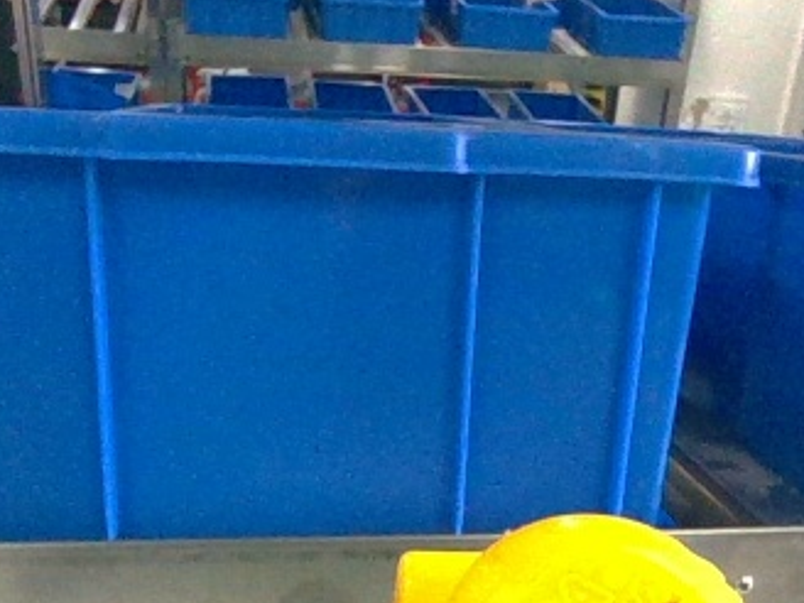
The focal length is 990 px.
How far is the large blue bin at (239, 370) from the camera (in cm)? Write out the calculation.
Physical size ≈ 15.6 cm
Edge pixels: (234, 534), (248, 116)
Apparent size = sqrt((248 - 234)^2 + (534 - 116)^2) = 418 px
Distance from the camera = focal length * physical size / apparent size = 990 * 15.6 / 418 = 36.9 cm
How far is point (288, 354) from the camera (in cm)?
36.1
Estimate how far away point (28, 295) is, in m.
0.340
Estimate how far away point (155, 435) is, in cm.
36.5
